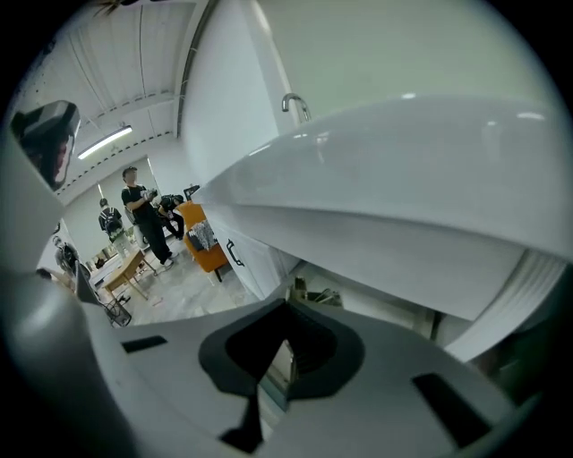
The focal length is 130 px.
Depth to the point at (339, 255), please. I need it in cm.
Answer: 12.9 cm
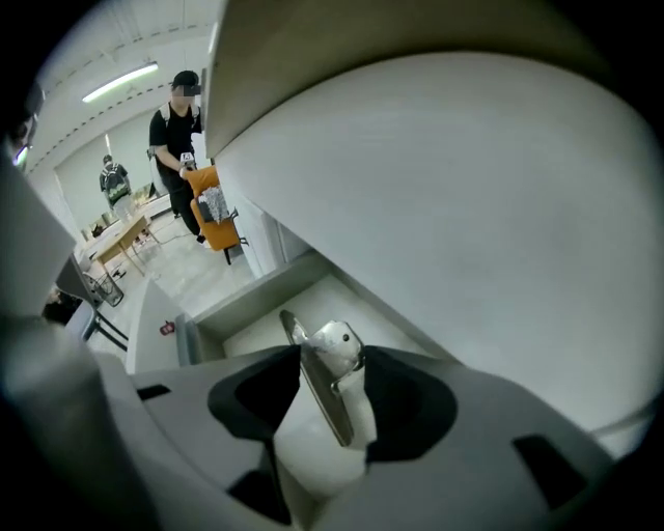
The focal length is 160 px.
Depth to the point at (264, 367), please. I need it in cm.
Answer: 6.2 cm
